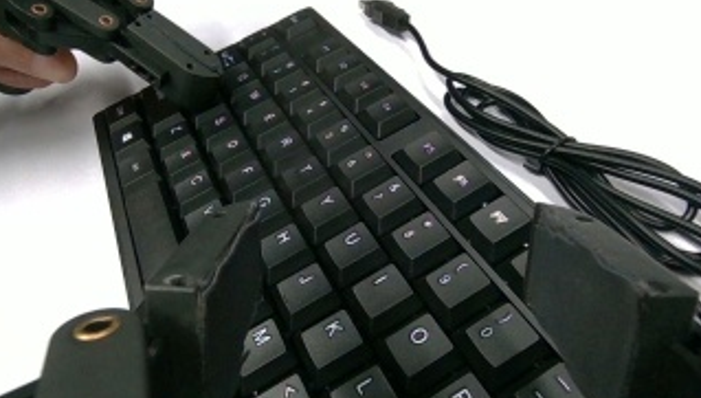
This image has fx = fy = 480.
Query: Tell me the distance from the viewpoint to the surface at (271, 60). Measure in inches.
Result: 8.9 inches
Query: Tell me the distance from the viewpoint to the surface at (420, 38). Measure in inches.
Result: 9.0 inches
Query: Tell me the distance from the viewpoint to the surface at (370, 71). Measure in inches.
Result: 8.1 inches
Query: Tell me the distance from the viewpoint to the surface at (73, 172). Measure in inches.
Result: 9.3 inches
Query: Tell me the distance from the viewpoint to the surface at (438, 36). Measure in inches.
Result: 9.7 inches
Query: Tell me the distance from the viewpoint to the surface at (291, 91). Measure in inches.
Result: 8.2 inches
